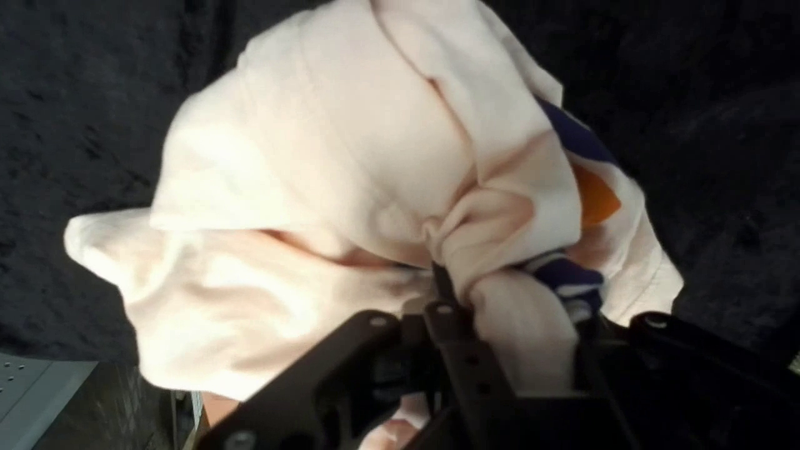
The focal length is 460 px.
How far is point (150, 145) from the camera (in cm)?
18.0
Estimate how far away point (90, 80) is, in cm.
16.7
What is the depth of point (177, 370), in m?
0.179
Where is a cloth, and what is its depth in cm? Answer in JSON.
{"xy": [367, 154], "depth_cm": 13.1}
